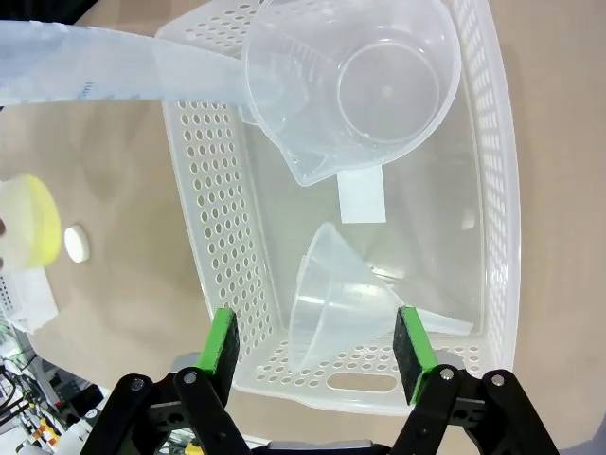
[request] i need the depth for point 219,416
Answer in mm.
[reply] Estimated at 81 mm.
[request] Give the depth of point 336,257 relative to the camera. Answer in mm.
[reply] 282 mm, roughly.
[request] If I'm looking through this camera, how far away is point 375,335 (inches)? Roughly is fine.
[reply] Roughly 11 in from the viewpoint.
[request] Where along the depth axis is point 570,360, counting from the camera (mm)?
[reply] Estimated at 223 mm.
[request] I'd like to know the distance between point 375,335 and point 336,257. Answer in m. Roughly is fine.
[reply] Roughly 0.08 m in a straight line.
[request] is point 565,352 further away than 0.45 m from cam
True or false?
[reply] False
